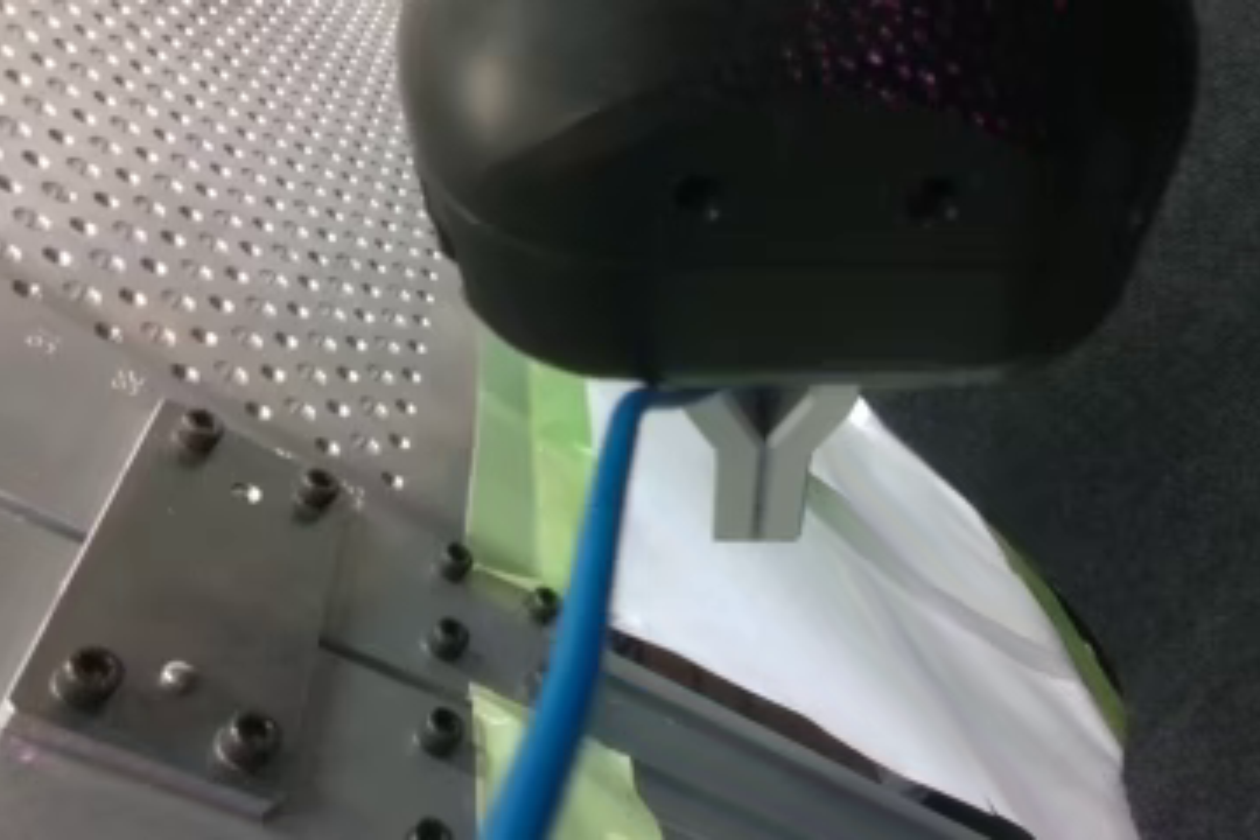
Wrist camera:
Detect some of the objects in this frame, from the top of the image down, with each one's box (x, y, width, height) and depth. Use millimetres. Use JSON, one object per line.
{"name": "green tape strip", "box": [466, 336, 129, 256], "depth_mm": 360}
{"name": "metal mounting plate", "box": [10, 406, 340, 406], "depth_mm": 223}
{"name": "white paper sheet", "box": [612, 406, 526, 434], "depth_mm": 512}
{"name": "black hex bolt", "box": [175, 410, 49, 48], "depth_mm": 246}
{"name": "black hex bolt", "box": [294, 469, 49, 49], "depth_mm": 260}
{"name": "green tape strip", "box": [994, 532, 133, 210], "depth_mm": 669}
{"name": "black hex bolt", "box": [438, 542, 34, 39], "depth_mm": 283}
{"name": "black hex bolt", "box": [525, 588, 35, 35], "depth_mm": 297}
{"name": "black hex bolt", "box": [427, 616, 42, 46], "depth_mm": 258}
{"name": "black hex bolt", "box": [49, 648, 77, 62], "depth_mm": 186}
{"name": "black hex bolt", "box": [416, 707, 50, 49], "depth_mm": 241}
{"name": "black hex bolt", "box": [214, 710, 66, 64], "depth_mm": 201}

